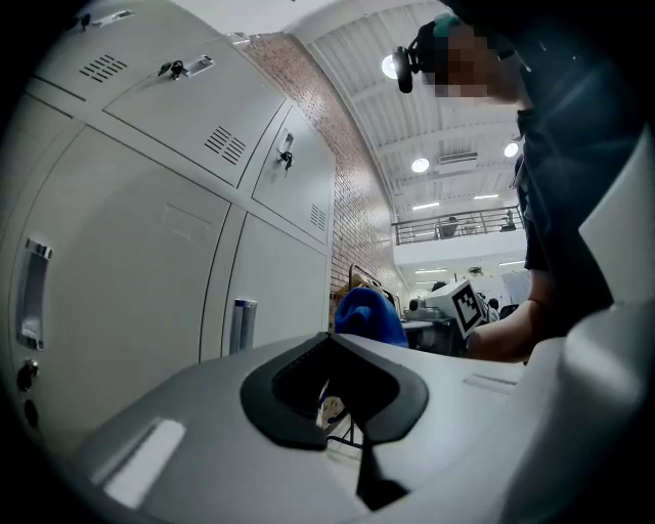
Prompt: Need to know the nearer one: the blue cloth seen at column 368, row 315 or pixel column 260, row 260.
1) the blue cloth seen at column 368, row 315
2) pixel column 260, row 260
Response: 1

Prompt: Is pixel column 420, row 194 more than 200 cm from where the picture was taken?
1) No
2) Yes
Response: 2

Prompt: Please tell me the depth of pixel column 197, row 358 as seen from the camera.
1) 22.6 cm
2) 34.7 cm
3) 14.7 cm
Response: 3

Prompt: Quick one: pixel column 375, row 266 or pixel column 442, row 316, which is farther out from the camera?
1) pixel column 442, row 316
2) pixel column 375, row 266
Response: 2

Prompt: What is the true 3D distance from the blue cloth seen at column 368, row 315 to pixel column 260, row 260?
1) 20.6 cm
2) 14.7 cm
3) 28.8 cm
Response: 1

